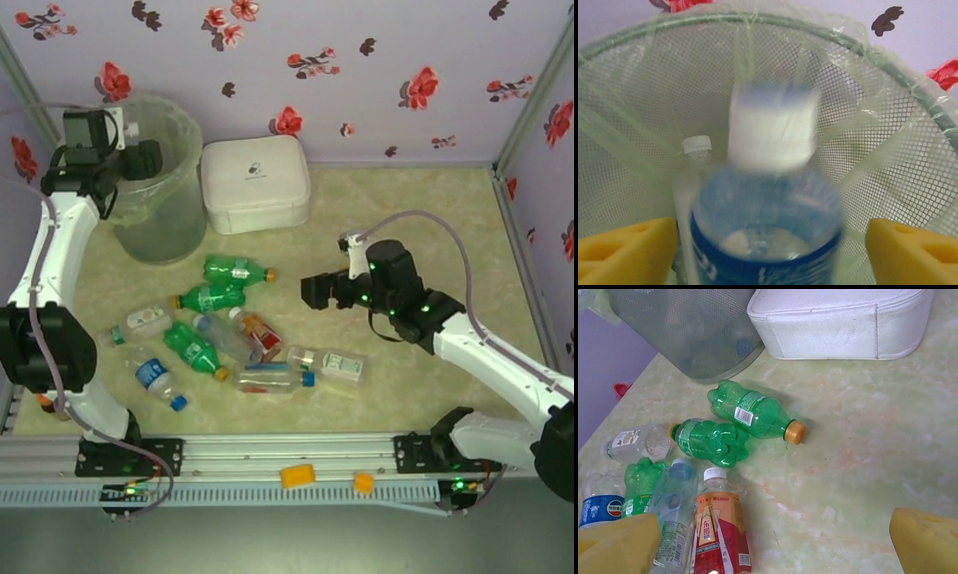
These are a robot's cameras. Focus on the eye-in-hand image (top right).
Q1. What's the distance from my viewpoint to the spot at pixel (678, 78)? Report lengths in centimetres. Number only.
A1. 20.0

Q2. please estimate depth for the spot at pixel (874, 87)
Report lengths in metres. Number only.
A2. 0.169

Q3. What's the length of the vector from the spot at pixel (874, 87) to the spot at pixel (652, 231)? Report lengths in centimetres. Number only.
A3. 16.4

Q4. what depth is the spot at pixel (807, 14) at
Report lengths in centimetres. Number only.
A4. 18.0

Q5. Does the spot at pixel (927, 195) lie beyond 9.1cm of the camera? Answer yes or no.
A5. Yes

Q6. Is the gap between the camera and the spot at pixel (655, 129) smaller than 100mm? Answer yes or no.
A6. No

